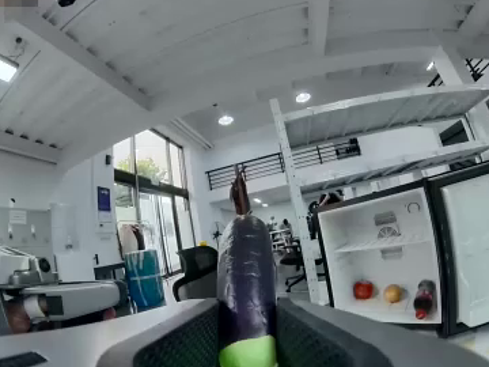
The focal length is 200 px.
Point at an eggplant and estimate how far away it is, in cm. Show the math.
Position in the image: (247, 280)
Opposite edges: (217, 300), (276, 299)
Span in the image = √((276 − 217)² + (300 − 299)²) = 59 px
Physical span ≈ 3.2 cm
Depth = focal length × physical span ÷ span in the image = 200 × 3.2 ÷ 59 = 10.8 cm
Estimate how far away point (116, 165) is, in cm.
388.4
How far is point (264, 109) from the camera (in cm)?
570.8
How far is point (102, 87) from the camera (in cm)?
170.4
